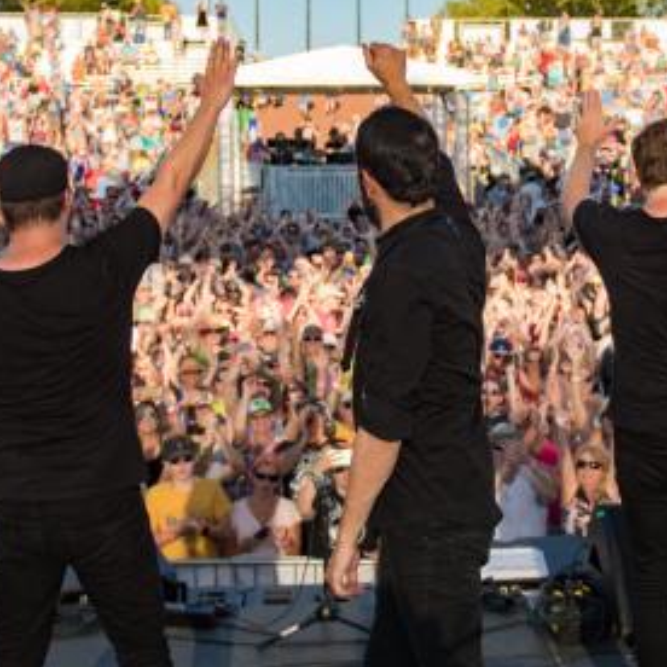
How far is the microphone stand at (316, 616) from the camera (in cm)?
431.2
